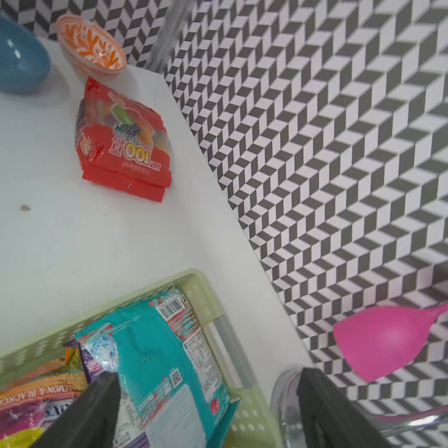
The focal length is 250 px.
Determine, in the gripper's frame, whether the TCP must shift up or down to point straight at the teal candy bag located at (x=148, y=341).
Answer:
Down
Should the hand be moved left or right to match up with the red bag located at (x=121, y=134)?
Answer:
Left
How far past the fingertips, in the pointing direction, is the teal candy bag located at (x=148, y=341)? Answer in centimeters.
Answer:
12.1 centimeters
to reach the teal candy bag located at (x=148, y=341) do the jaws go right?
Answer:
No
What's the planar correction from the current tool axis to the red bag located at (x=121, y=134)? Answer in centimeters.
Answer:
11.5 centimeters left and 4.5 centimeters up
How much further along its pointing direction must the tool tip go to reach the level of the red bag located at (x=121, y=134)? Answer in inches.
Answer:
12.9 inches
